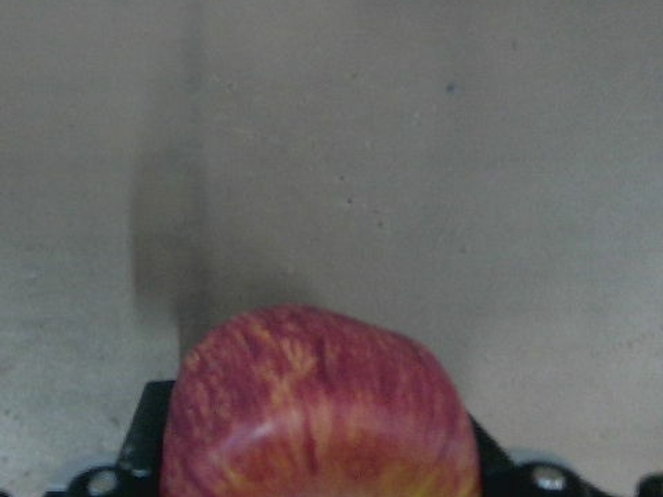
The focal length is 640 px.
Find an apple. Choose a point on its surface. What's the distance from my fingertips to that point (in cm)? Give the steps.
Where the fingertips would meet: at (294, 414), depth ≈ 16.0 cm
Apple: at (309, 410), depth ≈ 10.9 cm
Ahead = object depth − fingertip depth = 10.9 − 16.0 = -5.1 cm
Right of the fingertips ≈ -0.1 cm
Down from the fingertips ≈ -1.9 cm
Distance = √(ahead² + right² + down²) = √((-5.1)² + (-0.1)² + (-1.9)²) = 5.4 cm
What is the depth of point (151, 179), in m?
0.156
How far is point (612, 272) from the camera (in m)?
0.165
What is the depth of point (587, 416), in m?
0.169
